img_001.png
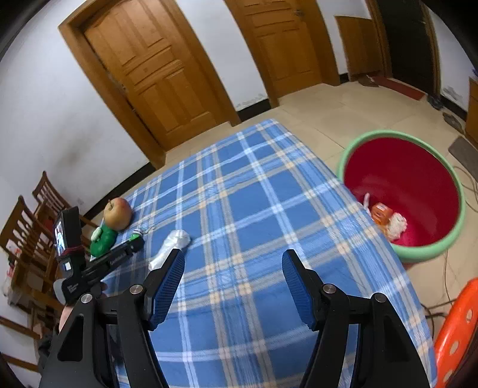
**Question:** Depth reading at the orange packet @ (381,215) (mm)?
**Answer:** 345

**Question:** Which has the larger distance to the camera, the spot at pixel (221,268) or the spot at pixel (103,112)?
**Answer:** spot at pixel (103,112)

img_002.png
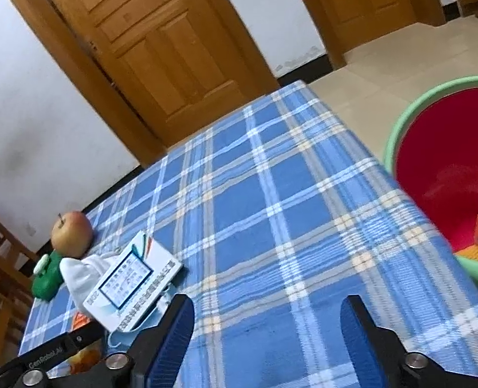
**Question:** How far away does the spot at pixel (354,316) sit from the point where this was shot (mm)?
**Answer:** 93

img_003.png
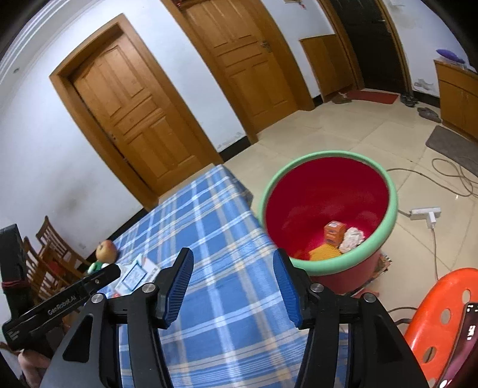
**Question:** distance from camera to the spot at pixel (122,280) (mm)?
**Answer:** 263

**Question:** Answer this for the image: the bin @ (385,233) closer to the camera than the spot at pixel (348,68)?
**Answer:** yes

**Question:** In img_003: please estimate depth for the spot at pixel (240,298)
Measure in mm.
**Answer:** 202

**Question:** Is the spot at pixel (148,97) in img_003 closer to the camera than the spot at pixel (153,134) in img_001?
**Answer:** yes

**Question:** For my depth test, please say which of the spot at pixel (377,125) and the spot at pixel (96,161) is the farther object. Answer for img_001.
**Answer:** spot at pixel (96,161)

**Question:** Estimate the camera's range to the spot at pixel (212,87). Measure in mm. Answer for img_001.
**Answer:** 1463

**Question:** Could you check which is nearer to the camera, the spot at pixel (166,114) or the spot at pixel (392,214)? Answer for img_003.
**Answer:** spot at pixel (392,214)

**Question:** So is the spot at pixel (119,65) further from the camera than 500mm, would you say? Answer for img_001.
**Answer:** yes

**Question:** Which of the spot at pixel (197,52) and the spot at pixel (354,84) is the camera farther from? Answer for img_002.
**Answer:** spot at pixel (197,52)

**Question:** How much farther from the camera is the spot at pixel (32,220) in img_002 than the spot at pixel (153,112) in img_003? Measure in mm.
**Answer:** 374

